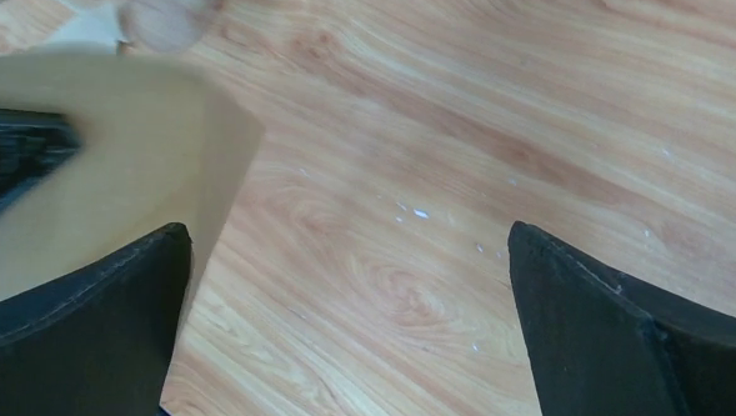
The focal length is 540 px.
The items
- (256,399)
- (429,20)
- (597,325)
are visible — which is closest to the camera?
(597,325)

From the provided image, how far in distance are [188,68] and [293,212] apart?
134 mm

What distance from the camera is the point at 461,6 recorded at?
11.78 inches

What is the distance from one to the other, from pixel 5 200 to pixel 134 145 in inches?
1.43

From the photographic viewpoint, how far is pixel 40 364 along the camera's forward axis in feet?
0.257

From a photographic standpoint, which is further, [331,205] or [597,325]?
[331,205]

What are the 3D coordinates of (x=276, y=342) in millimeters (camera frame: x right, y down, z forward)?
(-59, 86, 348)

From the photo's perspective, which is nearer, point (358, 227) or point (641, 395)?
point (641, 395)

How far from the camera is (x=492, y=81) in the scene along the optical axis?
0.294 metres

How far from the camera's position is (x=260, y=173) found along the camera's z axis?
350 mm

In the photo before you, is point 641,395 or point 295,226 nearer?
point 641,395

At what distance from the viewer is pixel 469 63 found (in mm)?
299

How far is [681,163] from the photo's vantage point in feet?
0.861

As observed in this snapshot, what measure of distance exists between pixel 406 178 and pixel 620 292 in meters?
0.222

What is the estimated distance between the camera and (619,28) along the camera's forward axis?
270mm

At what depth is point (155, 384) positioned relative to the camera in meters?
0.124

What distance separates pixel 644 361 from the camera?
0.083 m

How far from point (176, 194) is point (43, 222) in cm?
3.8

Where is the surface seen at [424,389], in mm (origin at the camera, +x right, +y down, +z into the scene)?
(32, 102, 313)

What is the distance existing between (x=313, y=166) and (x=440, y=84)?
94 millimetres

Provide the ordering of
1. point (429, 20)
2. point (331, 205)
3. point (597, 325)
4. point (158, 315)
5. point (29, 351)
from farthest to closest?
point (331, 205) → point (429, 20) → point (158, 315) → point (597, 325) → point (29, 351)

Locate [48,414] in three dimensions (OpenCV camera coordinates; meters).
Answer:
(-0.048, 0.031, 0.081)

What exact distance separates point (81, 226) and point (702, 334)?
154 mm
